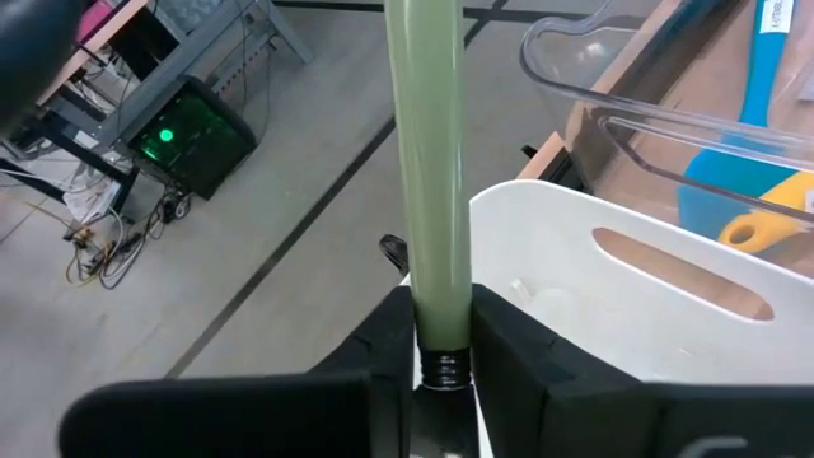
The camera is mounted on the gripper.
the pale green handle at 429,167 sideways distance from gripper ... Left 0.6 cm
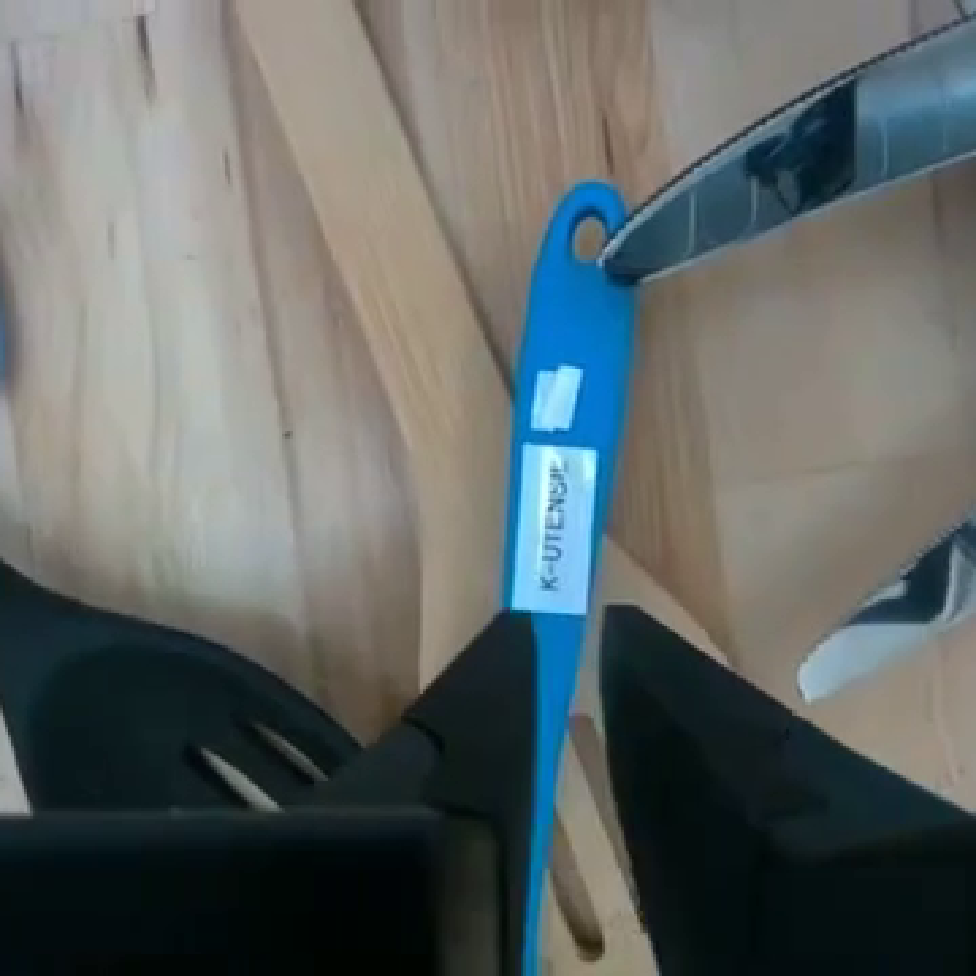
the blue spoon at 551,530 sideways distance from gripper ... Left 0.1 cm
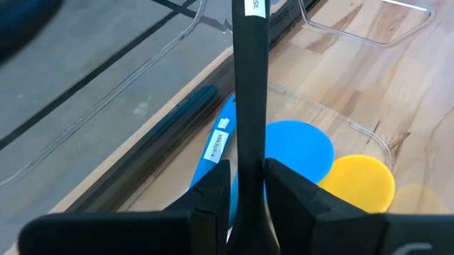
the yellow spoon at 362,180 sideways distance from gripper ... Right 8.0 cm
